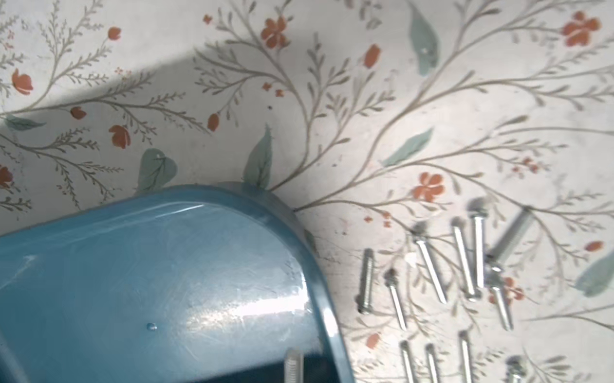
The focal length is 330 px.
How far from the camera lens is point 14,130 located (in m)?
0.181

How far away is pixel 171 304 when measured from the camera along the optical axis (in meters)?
0.197

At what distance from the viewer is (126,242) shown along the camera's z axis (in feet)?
0.625

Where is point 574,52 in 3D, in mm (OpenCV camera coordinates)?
(123, -59, 160)

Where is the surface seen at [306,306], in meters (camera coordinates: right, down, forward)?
(-0.001, 0.065, 0.193)

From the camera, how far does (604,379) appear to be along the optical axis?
0.196m

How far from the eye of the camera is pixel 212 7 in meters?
0.163

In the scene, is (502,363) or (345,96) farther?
(502,363)

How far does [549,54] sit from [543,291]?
0.118 m

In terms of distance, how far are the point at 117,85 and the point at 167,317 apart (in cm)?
12.8

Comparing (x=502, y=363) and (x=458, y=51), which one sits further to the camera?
(x=502, y=363)

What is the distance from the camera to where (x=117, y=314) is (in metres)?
0.200

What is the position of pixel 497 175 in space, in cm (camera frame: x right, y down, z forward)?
(9.9, -0.7, 17.4)

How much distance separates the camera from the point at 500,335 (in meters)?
0.194

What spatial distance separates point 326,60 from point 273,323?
0.142 metres

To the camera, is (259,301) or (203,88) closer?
(203,88)

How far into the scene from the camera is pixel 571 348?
0.193 m

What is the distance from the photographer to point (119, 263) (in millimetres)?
193

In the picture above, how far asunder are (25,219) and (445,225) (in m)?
0.246

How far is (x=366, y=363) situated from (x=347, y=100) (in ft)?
0.493

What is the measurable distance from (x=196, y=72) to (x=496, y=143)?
15.5 centimetres
